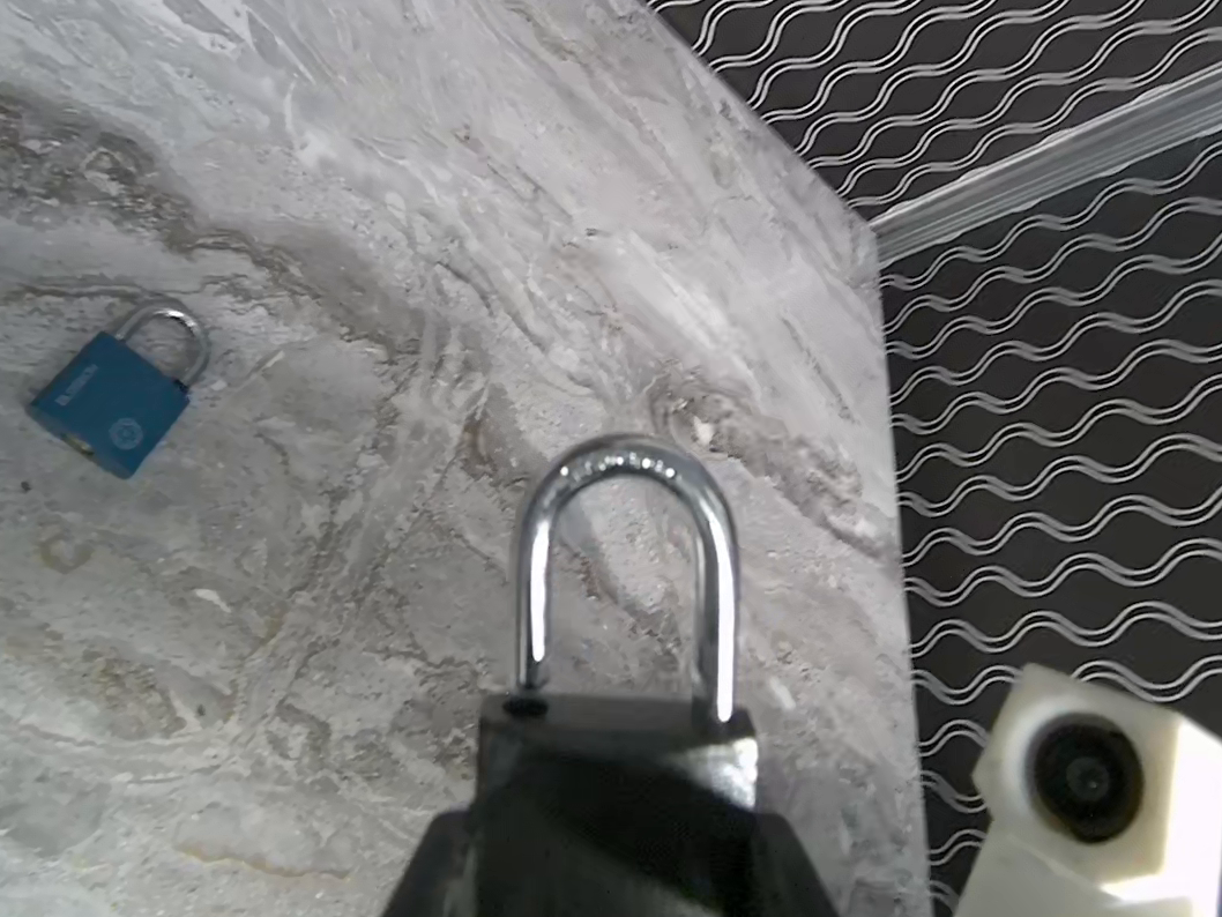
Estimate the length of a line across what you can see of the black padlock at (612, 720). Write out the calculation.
True size ~ 3.1 cm
Endpoints: (483, 710), (755, 732)
Size in pixels = sqrt((755 - 483)**2 + (732 - 710)**2) = 273 px
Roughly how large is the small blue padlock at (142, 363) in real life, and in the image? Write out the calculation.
True size ~ 6.3 cm
Endpoints: (74, 447), (187, 309)
Size in pixels = sqrt((187 - 74)**2 + (447 - 309)**2) = 178 px
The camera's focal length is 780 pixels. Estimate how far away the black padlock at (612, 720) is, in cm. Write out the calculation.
Distance = focal length * true size / size in pixels = 780 * 3.1 / 273 = 8.9 cm
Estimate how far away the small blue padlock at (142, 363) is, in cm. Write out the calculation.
Distance = focal length * true size / size in pixels = 780 * 6.3 / 178 = 27.6 cm
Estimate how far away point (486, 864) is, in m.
0.09
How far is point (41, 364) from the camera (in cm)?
26.9
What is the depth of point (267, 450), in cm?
32.0
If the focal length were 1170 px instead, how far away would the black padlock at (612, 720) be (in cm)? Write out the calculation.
Distance = focal length * true size / size in pixels = 1170 * 3.1 / 273 = 13.3 cm
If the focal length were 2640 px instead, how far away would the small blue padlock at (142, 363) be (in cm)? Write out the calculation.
Distance = focal length * true size / size in pixels = 2640 * 6.3 / 178 = 93.4 cm
